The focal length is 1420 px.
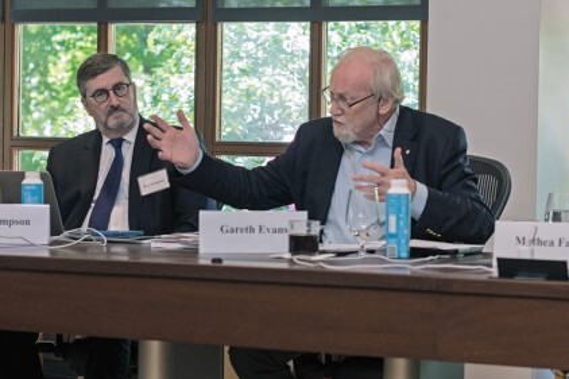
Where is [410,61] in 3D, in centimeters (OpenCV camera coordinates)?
(53, -54, 598)

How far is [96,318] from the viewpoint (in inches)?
123

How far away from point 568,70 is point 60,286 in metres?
2.56

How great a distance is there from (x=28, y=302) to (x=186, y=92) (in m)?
3.26

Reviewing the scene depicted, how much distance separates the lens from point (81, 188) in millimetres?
4371

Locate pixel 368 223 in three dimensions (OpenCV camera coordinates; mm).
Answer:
(207, 83, 3490)

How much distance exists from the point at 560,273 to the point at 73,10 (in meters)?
4.18

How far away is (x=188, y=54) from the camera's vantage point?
6.38 metres

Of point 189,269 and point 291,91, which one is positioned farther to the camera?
point 291,91

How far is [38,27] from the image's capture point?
261 inches

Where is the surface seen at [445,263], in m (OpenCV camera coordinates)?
(0.35, 0.16, 3.04)

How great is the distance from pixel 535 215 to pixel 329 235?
4.13 feet

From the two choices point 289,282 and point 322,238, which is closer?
point 289,282

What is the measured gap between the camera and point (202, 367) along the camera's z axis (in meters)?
3.47

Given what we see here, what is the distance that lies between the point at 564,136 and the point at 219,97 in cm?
177

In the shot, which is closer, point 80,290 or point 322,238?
point 80,290

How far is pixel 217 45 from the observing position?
629cm

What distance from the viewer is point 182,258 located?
3.14 meters

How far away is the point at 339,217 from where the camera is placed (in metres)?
3.89

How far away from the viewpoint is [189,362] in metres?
3.43

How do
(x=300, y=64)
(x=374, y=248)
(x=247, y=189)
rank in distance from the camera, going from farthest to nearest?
(x=300, y=64) > (x=247, y=189) > (x=374, y=248)

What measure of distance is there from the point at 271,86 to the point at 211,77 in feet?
0.92

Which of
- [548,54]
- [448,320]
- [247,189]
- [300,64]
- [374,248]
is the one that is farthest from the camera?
[300,64]
